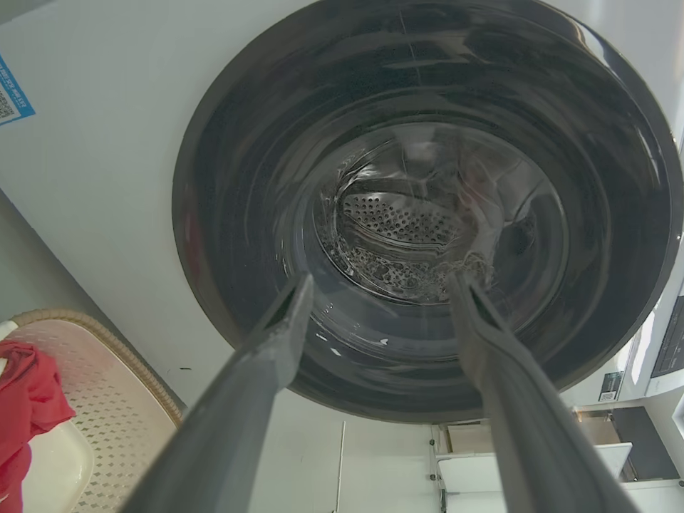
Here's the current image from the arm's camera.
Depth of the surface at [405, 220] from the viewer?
About 377 millimeters.

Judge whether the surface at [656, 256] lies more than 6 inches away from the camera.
Yep.

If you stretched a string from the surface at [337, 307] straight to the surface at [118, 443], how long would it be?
Somewhere around 328 millimeters.

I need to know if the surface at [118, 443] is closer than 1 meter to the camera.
Yep.

